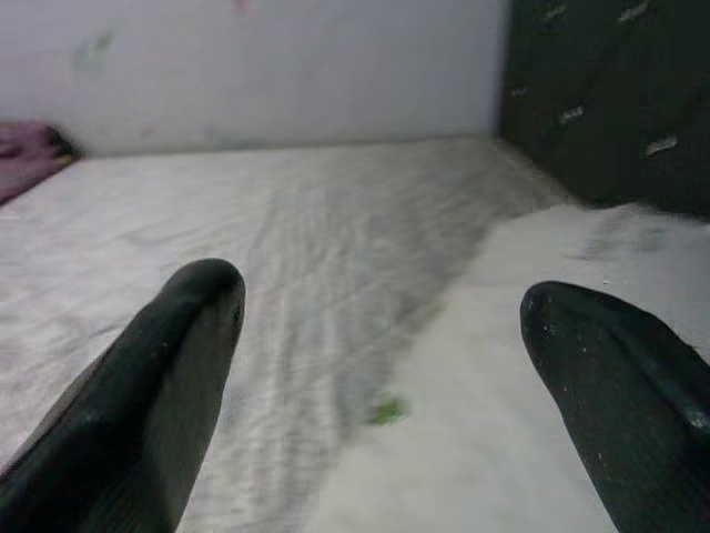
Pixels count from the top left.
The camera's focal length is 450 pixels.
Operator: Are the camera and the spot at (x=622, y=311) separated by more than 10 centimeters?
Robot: No
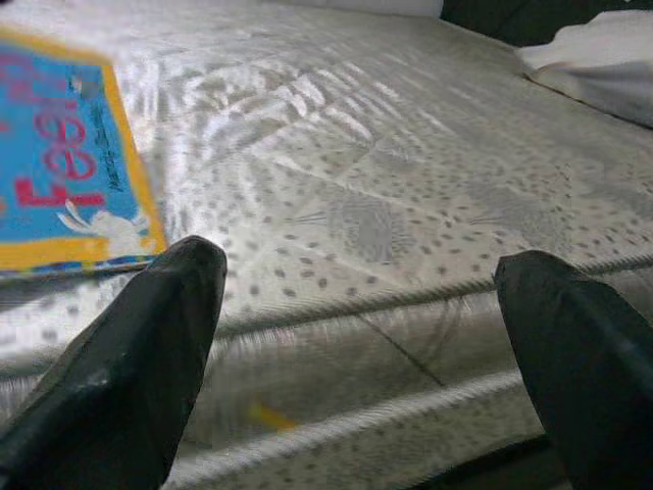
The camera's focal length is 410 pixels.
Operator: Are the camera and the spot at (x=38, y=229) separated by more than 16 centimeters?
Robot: Yes
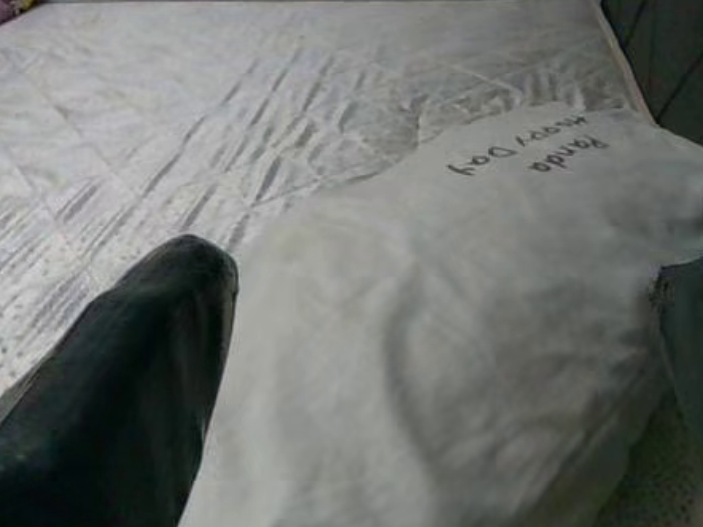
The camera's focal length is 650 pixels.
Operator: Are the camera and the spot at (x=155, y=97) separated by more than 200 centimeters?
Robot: No
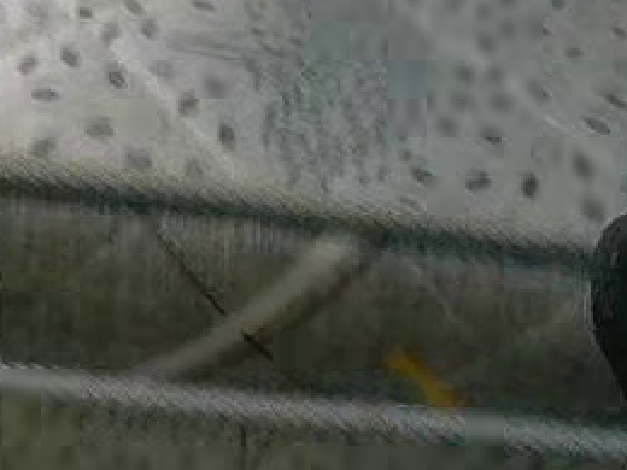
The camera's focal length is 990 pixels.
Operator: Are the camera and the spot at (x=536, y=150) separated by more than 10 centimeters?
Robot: Yes
